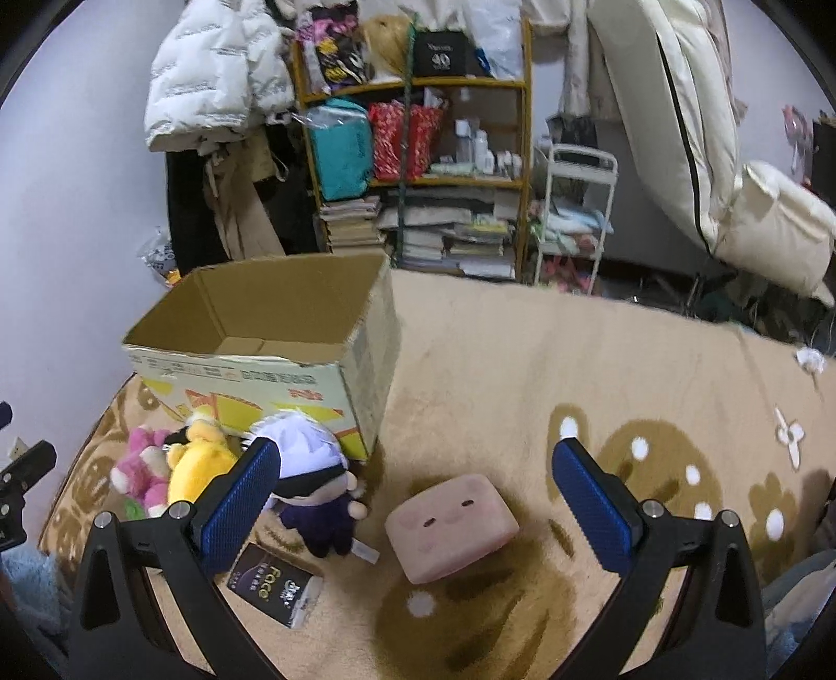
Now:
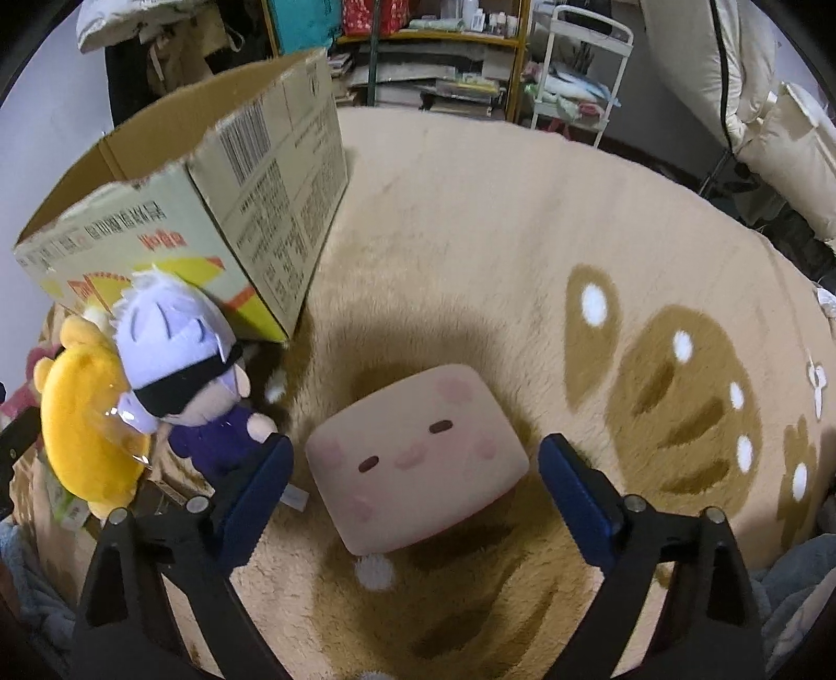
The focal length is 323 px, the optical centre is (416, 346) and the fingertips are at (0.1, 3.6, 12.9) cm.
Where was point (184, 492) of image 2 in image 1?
[280, 553]
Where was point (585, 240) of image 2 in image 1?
[568, 383]
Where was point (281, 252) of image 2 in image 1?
[370, 406]
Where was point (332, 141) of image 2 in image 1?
[392, 324]
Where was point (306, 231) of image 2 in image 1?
[379, 390]
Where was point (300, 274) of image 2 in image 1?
[376, 419]
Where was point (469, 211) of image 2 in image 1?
[485, 371]
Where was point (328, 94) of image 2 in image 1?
[392, 290]
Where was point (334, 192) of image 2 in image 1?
[392, 360]
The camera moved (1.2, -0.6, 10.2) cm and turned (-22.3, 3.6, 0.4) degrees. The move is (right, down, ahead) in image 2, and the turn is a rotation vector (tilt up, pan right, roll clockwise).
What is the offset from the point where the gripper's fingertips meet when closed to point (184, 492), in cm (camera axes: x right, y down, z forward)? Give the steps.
Same point in image 1: (280, 553)
Lens distortion: too large to triangulate
Depth by eye ~ 13.6 cm
Right of the camera ~ -13.4 cm
Down from the camera ~ 8.4 cm
From the fingertips = (right, down, depth) - fingertips = (-13.4, 8.4, 13.6) - (0.1, 3.6, 12.9) = (-13.5, 4.8, 0.7) cm
Would closing now pinch that exact spot? no
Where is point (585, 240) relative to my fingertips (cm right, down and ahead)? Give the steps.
Same point in image 1: (568, 383)
Lens distortion: too large to triangulate
Depth by eye ~ 19.9 cm
Right of the camera ~ 12.1 cm
Down from the camera ~ -7.6 cm
From the fingertips = (right, down, depth) - fingertips = (12.1, -7.6, 19.9) - (0.1, 3.6, 12.9) = (12.0, -11.2, 7.0) cm
Would closing now pinch that exact spot? no
